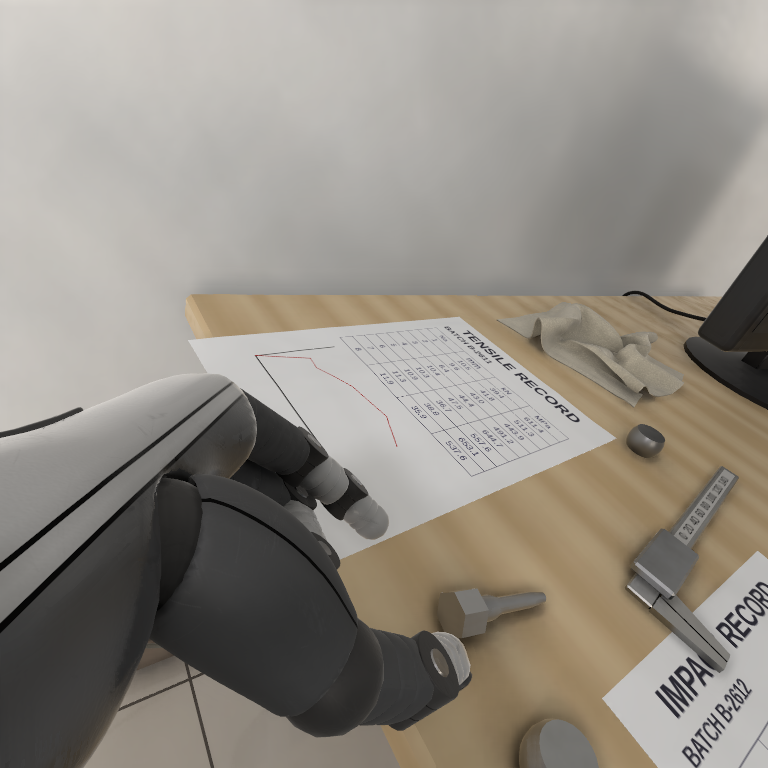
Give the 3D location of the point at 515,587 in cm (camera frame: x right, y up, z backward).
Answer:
(7.1, -11.0, -25.9)

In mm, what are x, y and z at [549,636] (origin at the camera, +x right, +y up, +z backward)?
(83, -127, -240)

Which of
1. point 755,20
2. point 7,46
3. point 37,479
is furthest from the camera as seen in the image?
point 755,20

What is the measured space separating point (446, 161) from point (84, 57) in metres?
0.342

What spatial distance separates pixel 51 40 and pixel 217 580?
0.402 metres

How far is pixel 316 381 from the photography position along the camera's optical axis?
1.180 ft

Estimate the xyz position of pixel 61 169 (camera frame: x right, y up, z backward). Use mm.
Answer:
(-243, 162, -359)

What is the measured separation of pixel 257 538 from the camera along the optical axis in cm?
8.2

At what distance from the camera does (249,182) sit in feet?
1.427

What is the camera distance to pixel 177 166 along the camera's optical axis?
398 millimetres

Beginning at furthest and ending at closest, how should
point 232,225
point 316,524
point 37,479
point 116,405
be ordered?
1. point 232,225
2. point 316,524
3. point 116,405
4. point 37,479

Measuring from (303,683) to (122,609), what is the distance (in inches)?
1.52

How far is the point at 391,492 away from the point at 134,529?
0.759 ft

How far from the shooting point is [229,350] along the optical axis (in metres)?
0.362

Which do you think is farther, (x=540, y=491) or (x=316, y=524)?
(x=540, y=491)

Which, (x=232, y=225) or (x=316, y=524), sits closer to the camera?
(x=316, y=524)

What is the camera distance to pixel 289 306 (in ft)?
1.464

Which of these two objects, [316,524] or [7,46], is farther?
[7,46]

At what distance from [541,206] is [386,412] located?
45.1 cm

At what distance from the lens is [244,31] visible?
36.5 centimetres

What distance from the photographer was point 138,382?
0.501m

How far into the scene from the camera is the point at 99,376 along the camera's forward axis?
475mm

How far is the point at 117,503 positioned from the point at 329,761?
37.63 inches
